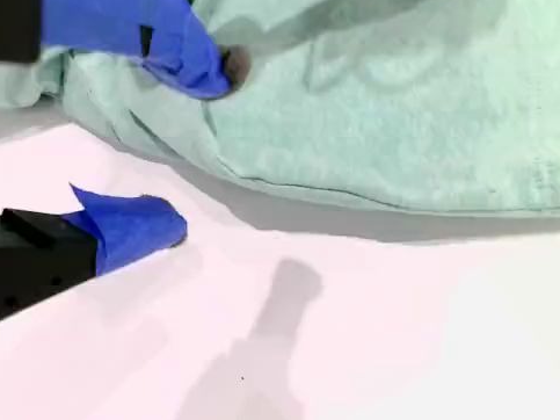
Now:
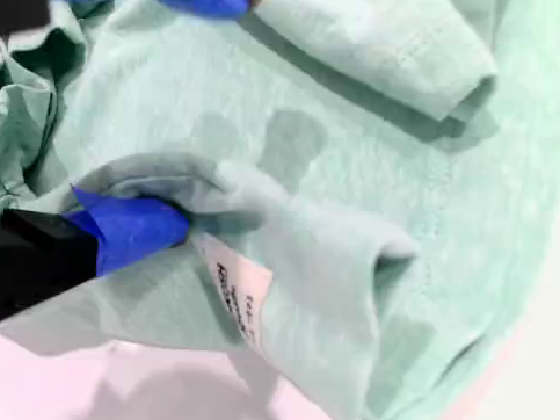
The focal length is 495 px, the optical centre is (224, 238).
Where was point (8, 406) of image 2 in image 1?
[118, 282]
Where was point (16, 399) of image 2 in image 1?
[128, 275]
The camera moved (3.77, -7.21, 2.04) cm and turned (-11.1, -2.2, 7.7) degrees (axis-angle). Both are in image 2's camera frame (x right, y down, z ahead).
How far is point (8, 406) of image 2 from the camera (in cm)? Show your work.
Match in image 1: (118, 282)
Lens distortion: too large to triangulate
Depth ~ 16.2 cm
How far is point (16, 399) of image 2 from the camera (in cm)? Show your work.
Match in image 1: (128, 275)
Lens distortion: too large to triangulate
Depth ~ 16.0 cm
